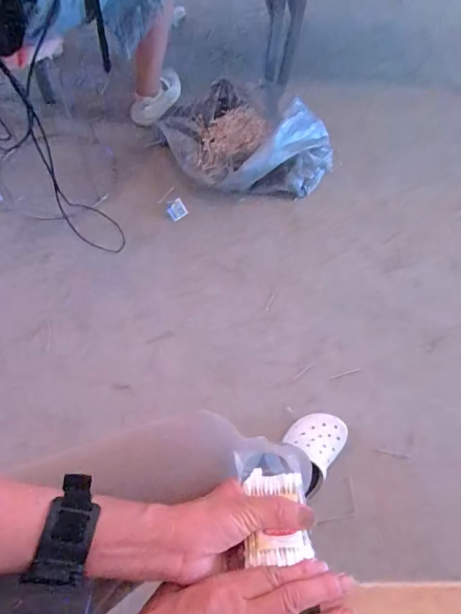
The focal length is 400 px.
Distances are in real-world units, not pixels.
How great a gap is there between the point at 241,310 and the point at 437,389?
505 mm

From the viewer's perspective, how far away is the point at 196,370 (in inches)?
37.74

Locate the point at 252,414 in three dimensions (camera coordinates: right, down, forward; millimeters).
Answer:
(50, 244, 905)

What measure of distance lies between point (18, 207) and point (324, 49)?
113.5 cm

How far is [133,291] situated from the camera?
1036 mm

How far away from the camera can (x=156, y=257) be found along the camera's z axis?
1089 mm

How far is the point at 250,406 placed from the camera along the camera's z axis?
919 mm

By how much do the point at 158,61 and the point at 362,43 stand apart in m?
0.773

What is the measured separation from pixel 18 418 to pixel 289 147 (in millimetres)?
974

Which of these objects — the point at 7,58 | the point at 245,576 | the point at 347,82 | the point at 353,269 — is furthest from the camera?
the point at 347,82

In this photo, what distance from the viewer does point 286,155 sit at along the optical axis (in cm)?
113.0

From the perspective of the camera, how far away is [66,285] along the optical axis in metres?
1.042

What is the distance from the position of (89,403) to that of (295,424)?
466mm

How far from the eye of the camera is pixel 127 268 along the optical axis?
1.058 m

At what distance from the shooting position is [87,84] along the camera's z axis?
125.4 cm

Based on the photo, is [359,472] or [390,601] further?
[359,472]

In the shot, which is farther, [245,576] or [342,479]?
[342,479]

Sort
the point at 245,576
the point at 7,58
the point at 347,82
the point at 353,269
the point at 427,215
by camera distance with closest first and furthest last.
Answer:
the point at 245,576, the point at 7,58, the point at 353,269, the point at 427,215, the point at 347,82

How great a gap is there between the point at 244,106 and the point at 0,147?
73.6 centimetres

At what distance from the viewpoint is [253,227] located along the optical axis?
114.0cm

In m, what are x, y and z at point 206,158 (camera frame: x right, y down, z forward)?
(-0.072, -0.439, 1.203)

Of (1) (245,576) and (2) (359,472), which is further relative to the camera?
(2) (359,472)

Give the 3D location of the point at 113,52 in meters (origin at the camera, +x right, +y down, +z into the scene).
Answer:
(-0.324, -0.704, 1.123)
